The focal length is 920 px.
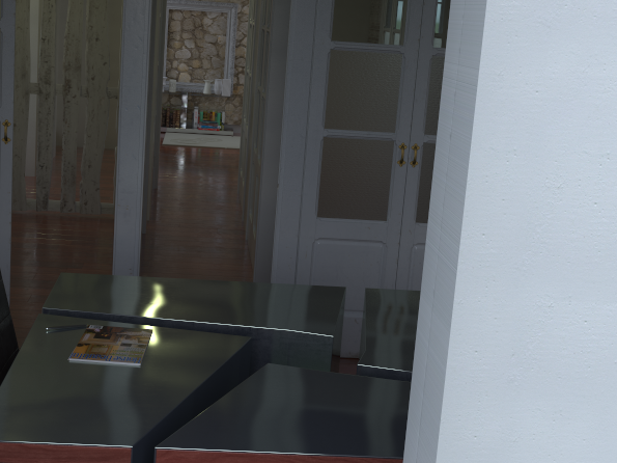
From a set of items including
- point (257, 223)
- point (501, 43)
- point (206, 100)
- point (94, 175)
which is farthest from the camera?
point (206, 100)

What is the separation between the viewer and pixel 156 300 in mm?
3405

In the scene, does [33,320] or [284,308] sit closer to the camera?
[284,308]

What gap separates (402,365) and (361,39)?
2001mm

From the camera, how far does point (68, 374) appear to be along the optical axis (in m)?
2.68

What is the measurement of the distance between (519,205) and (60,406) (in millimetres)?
1406

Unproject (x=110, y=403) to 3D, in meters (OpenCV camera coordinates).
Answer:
(-0.54, 0.47, 2.52)

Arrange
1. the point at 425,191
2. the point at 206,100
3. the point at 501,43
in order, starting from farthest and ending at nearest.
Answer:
the point at 206,100
the point at 425,191
the point at 501,43

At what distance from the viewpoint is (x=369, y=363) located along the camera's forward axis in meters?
2.98

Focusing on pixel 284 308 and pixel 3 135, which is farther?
pixel 3 135

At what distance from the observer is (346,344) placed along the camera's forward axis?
4816mm

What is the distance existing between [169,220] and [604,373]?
19.5 ft

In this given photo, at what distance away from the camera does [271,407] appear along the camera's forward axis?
2595 millimetres

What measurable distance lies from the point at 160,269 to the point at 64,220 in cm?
147

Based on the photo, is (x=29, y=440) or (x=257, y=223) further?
(x=257, y=223)

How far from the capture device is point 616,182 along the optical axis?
171 centimetres

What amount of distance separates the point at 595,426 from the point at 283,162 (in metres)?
2.90

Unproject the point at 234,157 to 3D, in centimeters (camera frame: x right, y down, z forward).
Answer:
(-87, -88, 1084)

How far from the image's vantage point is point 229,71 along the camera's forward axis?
12.6 metres

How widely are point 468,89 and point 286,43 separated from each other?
4.23 metres

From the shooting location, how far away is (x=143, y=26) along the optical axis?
169 inches

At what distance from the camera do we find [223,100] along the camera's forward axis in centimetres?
1279

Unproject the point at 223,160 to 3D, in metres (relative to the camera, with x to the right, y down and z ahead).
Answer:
(-0.98, -0.82, 10.56)
